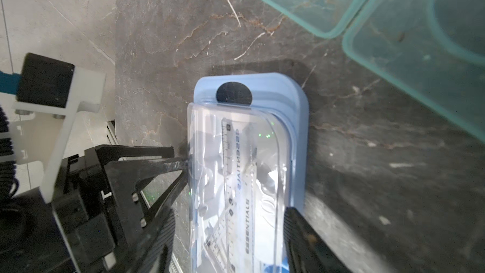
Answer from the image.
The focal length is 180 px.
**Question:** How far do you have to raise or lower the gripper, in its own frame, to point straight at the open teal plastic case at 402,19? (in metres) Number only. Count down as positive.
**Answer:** -0.086

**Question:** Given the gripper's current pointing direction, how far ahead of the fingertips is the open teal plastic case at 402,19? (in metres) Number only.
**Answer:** 0.020

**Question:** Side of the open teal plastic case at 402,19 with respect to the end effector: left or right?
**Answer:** right

